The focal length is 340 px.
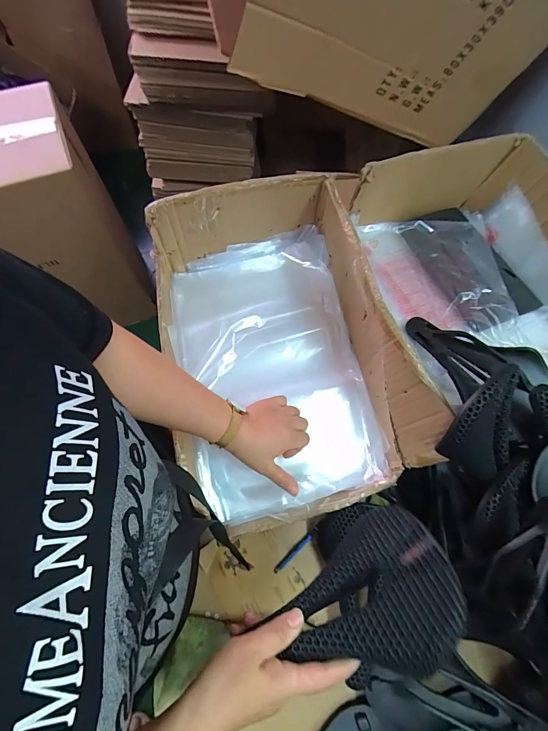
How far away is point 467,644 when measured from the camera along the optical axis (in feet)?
1.556

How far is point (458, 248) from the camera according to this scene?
1.972 feet

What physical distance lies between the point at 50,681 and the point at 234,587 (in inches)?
15.96

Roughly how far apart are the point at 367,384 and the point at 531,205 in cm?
41.3

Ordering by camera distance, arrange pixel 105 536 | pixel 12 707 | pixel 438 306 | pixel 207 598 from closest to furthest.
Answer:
1. pixel 12 707
2. pixel 105 536
3. pixel 207 598
4. pixel 438 306

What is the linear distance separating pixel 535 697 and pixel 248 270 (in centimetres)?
74.0

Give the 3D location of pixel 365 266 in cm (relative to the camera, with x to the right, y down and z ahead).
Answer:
(11.8, -12.8, 43.3)

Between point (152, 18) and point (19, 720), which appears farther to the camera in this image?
point (152, 18)

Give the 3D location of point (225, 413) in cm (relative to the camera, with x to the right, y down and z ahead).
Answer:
(-6.1, 6.0, 42.1)

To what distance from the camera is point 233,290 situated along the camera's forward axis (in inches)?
23.18

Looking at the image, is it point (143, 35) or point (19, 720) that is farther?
point (143, 35)

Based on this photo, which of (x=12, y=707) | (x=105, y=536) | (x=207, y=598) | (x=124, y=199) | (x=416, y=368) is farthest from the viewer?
(x=124, y=199)

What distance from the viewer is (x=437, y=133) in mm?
692

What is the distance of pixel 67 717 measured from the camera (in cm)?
14.9

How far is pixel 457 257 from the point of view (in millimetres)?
592

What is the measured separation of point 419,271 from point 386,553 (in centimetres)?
46.9

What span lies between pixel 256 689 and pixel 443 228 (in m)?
0.701

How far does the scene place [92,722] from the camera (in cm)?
15.6

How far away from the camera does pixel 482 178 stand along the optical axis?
57.0 cm

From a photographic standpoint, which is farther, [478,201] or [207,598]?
[478,201]

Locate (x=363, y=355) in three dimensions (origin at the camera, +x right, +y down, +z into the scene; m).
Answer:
(0.136, -0.015, 0.509)

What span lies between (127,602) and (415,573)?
247 millimetres

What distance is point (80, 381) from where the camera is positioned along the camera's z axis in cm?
20.8
